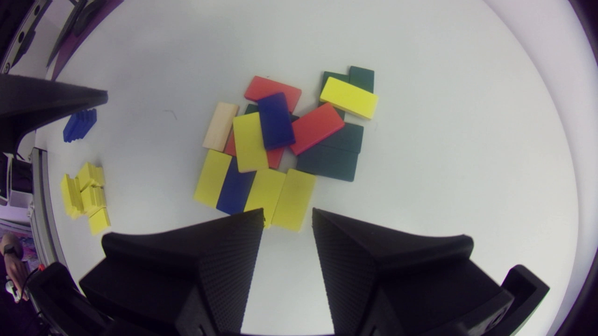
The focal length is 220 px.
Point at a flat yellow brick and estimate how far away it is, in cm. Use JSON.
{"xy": [294, 195], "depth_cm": 14.7}
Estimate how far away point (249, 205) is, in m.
0.148
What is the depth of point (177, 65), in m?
0.186
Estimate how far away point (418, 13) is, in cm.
18.0
